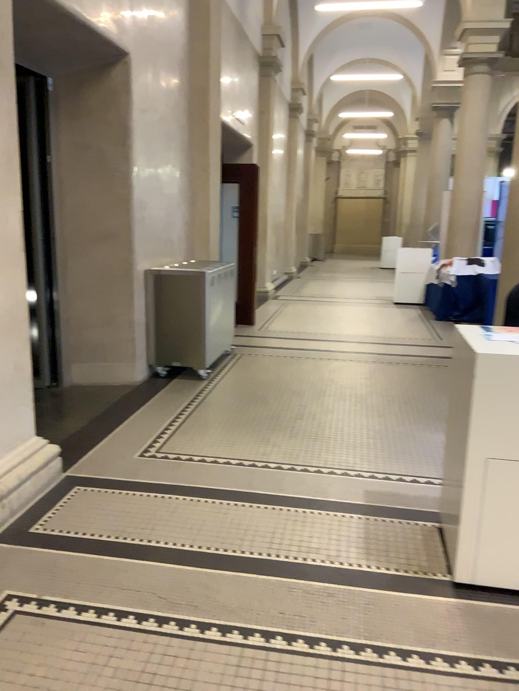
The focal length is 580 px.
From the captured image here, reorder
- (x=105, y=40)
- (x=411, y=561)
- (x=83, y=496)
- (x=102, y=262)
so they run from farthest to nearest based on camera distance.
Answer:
(x=102, y=262) → (x=105, y=40) → (x=83, y=496) → (x=411, y=561)

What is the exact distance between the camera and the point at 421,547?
8.56ft

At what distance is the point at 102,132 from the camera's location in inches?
185

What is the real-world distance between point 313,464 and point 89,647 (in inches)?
70.8

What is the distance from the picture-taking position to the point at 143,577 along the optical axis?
7.77 feet

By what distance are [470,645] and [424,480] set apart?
127 cm

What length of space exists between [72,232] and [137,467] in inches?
91.9

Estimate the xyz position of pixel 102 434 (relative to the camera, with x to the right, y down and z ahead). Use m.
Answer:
(-1.05, 0.65, 3.90)

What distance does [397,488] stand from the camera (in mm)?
3178

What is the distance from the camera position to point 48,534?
8.69ft

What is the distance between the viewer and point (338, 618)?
84.9 inches

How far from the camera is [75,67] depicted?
456cm

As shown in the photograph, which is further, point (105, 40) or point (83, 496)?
point (105, 40)

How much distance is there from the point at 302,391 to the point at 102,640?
311cm

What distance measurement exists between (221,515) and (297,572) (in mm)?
581

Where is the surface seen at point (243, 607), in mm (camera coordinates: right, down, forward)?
(-58, 1027, 2201)

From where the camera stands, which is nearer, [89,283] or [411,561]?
[411,561]

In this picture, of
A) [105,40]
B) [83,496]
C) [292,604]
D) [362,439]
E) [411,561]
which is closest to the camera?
[292,604]

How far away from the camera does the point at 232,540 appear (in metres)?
2.65

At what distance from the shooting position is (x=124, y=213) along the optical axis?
487 centimetres

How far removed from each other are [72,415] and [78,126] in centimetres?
234

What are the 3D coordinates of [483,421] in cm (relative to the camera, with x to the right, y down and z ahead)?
(85, 31, 218)

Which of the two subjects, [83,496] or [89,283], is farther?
[89,283]
